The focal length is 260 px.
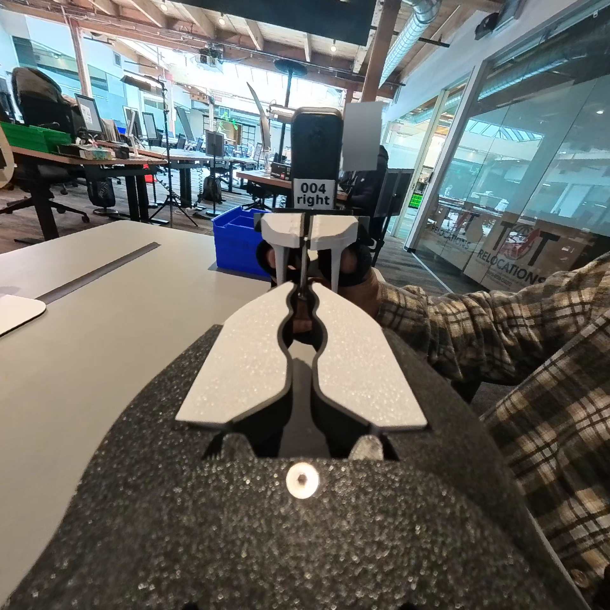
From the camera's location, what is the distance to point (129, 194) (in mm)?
2845

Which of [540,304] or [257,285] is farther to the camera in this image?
[257,285]

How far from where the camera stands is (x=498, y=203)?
108.72 inches

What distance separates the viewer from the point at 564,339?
30.7 cm

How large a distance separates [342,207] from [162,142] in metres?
4.087

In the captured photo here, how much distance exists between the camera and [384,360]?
8.2 cm

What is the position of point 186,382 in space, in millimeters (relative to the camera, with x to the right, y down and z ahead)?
(-34, 22, 73)

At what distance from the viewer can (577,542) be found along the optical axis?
0.783ft

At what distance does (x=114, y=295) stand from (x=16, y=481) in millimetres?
279

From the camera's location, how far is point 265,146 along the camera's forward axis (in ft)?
6.885

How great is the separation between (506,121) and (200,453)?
4.120 metres

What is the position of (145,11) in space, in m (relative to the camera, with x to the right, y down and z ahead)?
(-3.035, -5.606, 4.885)

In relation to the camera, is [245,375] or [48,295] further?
[48,295]

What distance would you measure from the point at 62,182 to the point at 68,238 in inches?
84.55

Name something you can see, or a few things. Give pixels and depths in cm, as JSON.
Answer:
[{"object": "grey table", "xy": [99, 313], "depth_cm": 36.0}, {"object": "blue bin", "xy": [234, 244], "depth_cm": 53.8}]

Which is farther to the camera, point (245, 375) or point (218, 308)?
point (218, 308)

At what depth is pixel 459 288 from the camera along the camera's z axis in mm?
3008

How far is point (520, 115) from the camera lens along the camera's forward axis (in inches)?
105.57
